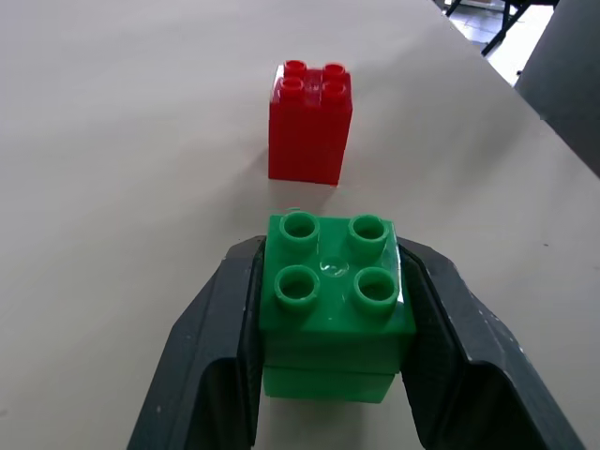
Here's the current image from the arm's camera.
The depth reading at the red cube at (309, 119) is fifteen centimetres.
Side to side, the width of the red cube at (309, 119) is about three centimetres.
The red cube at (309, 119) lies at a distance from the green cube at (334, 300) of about nine centimetres.
